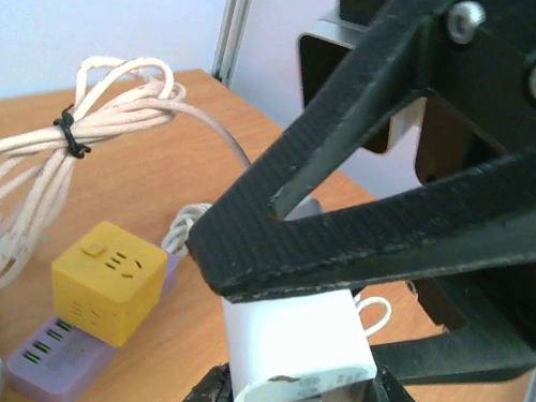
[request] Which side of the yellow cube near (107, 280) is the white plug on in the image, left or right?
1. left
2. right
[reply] 2
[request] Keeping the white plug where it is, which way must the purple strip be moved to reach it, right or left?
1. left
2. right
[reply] 2
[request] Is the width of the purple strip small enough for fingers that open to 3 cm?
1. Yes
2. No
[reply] 2
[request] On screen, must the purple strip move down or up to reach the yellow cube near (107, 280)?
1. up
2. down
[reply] 1
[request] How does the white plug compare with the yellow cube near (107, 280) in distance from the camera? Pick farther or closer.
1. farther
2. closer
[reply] 2
